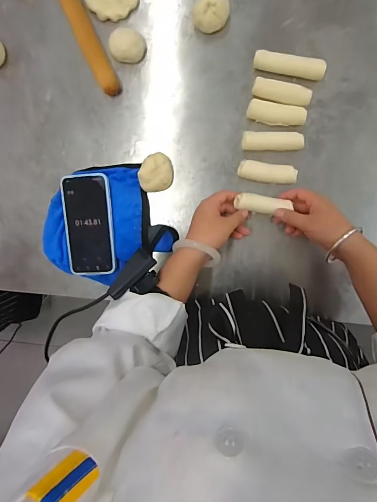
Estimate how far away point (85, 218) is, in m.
0.51
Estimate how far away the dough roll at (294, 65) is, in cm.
48.5
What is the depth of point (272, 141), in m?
0.49
